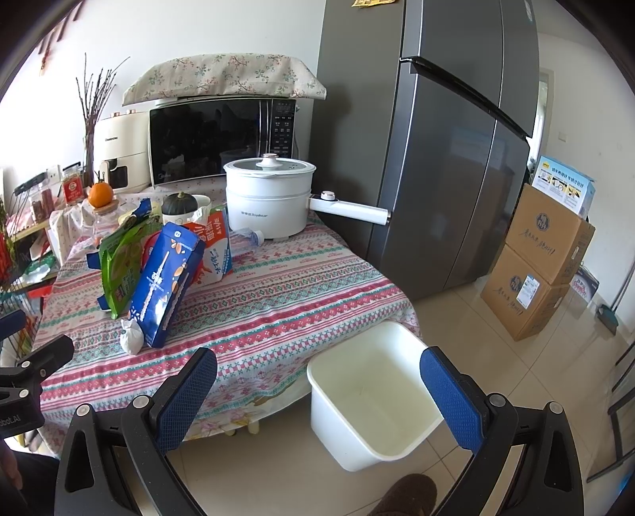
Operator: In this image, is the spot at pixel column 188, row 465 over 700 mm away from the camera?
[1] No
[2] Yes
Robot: [1] No
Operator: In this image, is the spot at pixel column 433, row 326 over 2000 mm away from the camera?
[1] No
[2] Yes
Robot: [1] No
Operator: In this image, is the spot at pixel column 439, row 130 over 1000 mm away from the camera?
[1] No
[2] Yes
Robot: [1] No
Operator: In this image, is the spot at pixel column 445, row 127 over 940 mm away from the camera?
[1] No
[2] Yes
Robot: [1] No
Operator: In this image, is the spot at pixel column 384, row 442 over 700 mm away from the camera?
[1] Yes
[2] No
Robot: [2] No
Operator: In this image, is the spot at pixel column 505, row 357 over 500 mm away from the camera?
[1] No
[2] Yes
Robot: [2] Yes
